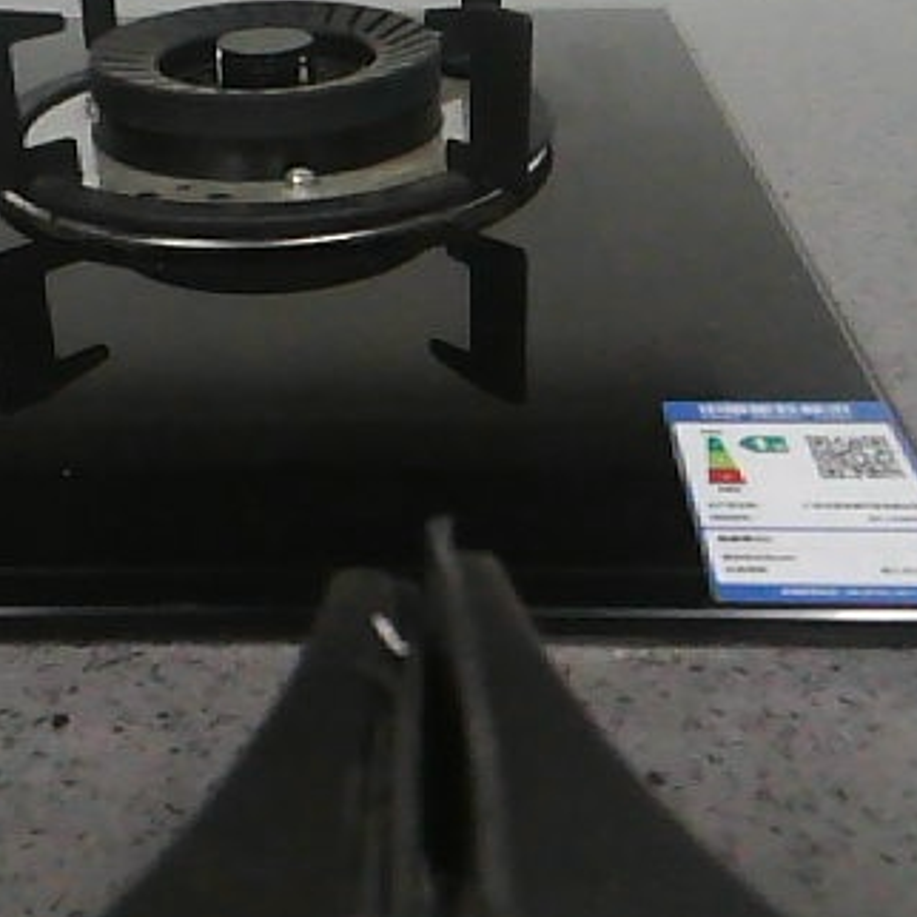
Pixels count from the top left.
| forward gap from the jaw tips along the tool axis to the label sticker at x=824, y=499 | 0.136 meters. |
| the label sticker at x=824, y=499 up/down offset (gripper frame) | Down 0.059 meters. |
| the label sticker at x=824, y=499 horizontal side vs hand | Right. |
